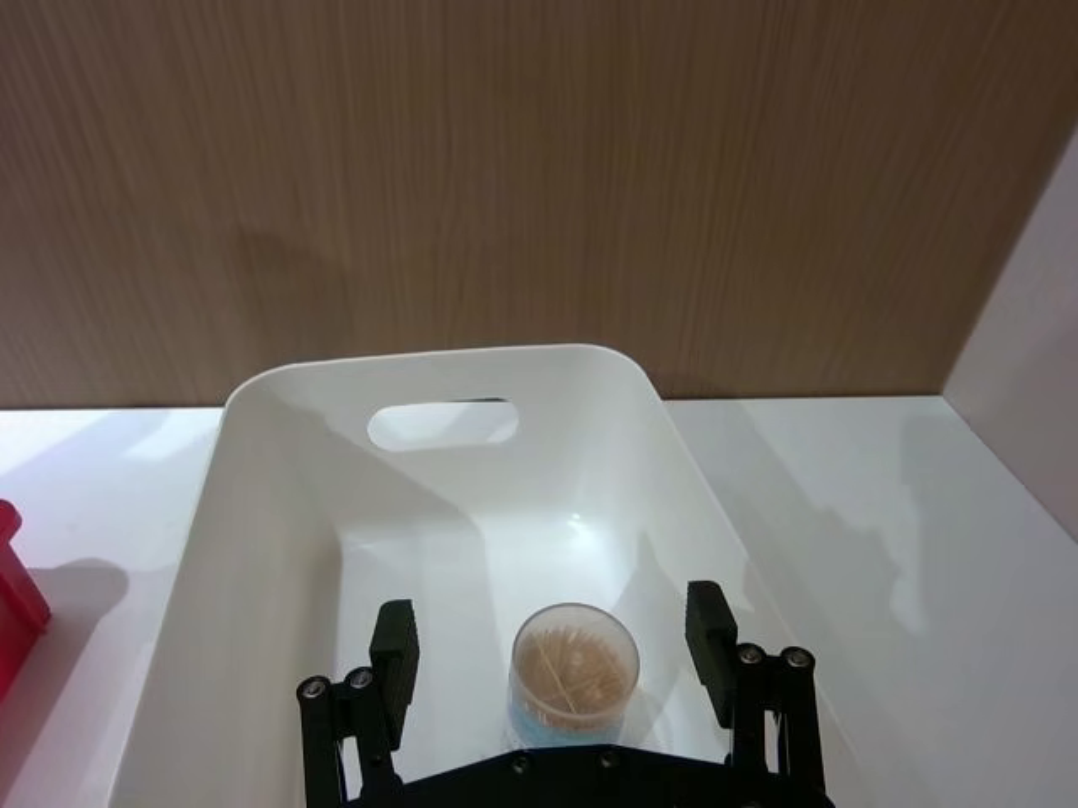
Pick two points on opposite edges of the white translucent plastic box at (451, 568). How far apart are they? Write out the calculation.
Physical size ≈ 19.7 cm
Opposite edges: (170, 599), (736, 537)
Size in the image = √((736 - 170)² + (599 - 537)²) = 569 px
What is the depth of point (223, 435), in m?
0.285
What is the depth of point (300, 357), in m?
0.463
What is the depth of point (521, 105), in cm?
37.0
